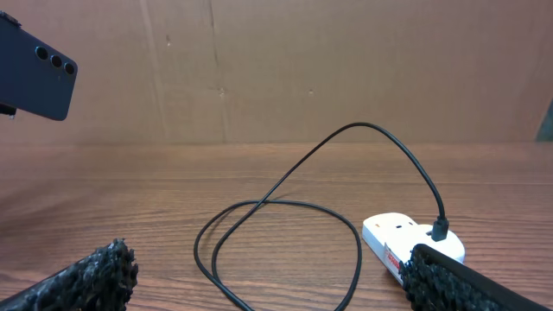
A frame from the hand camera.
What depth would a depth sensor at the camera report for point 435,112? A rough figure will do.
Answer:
581 mm.
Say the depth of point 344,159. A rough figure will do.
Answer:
551 mm.
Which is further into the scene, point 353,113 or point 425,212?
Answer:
Point 353,113.
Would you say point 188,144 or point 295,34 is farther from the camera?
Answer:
Point 188,144.
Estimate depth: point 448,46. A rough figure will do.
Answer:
526 mm.
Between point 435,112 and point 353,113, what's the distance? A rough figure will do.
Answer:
168 mm.
